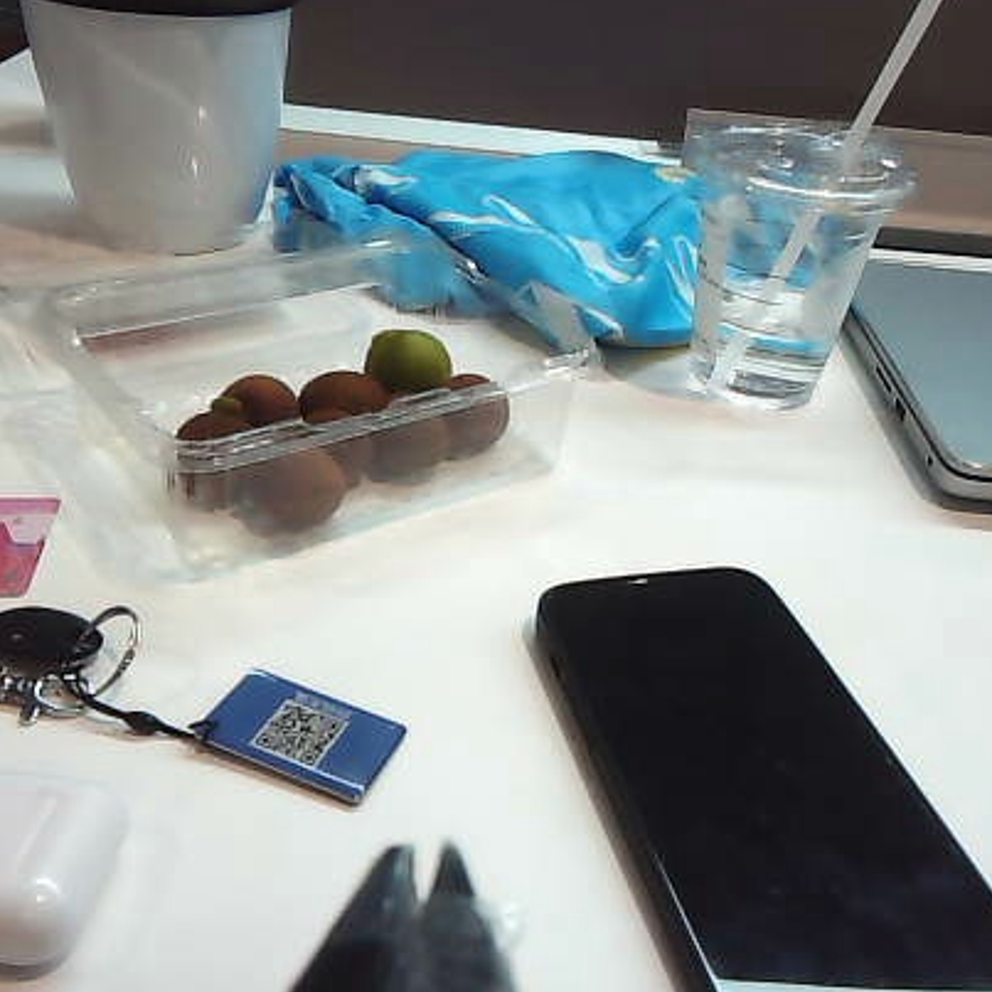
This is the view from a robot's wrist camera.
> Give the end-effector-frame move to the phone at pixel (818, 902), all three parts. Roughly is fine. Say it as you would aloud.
eight centimetres right; fourteen centimetres down; twelve centimetres forward
